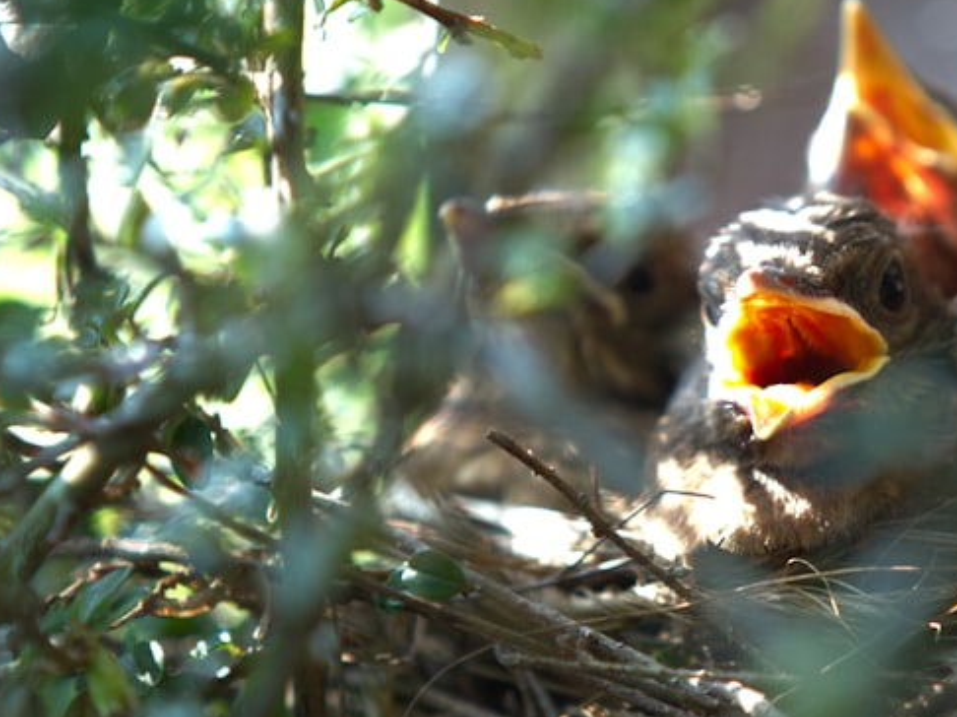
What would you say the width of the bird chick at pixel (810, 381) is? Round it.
approximately 4 centimeters
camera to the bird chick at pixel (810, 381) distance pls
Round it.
approximately 39 centimeters
